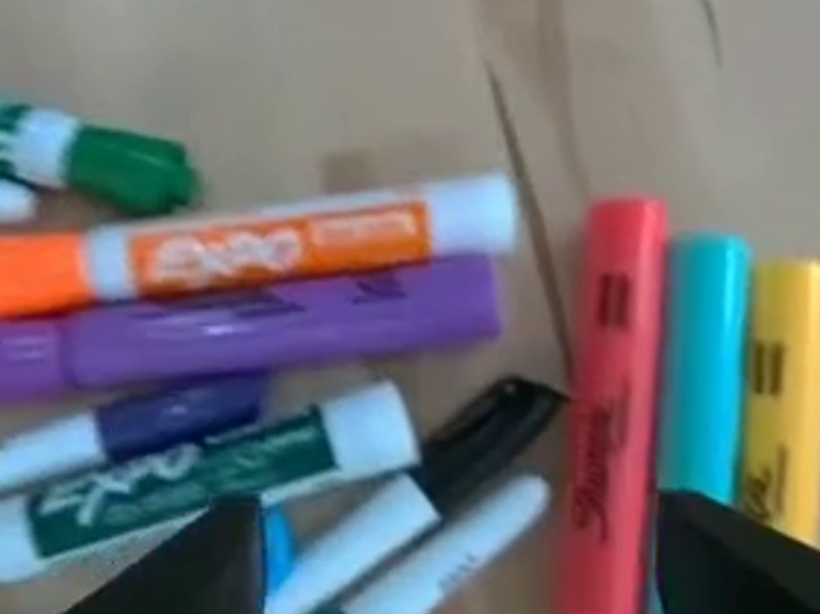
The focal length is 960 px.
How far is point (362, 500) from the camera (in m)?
0.20
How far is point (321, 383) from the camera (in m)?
0.21
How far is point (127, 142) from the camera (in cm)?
20.8
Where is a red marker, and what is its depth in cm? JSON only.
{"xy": [621, 289], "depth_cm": 20.3}
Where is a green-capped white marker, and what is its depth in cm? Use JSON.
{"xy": [283, 459], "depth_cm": 19.6}
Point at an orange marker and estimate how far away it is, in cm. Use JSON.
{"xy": [360, 230], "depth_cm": 20.3}
